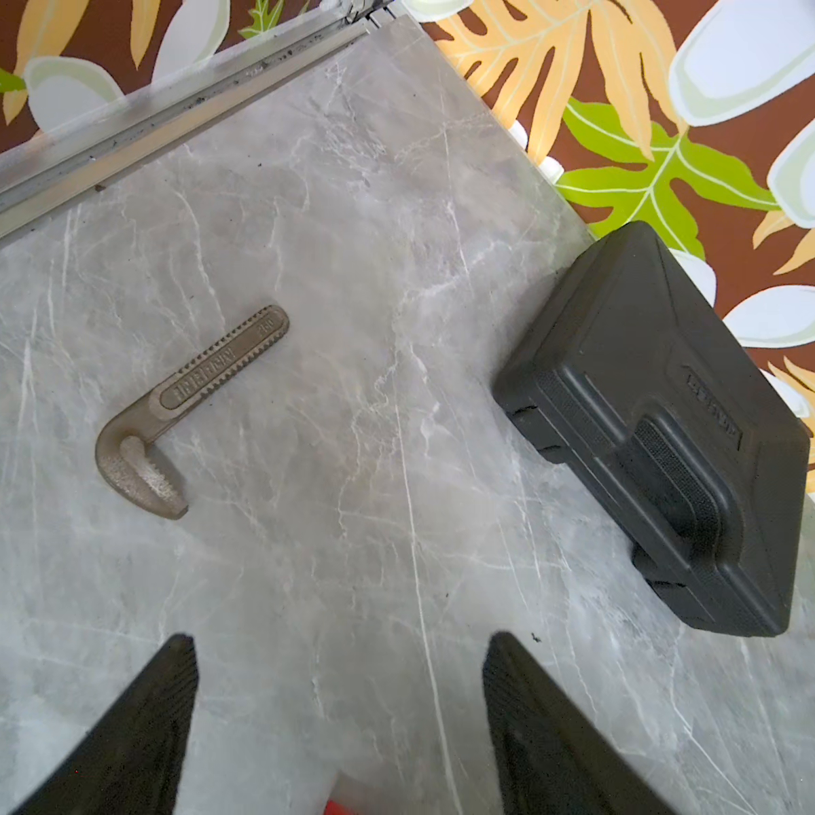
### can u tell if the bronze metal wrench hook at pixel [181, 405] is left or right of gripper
left

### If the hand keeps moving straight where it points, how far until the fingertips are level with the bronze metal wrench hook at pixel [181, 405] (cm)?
13

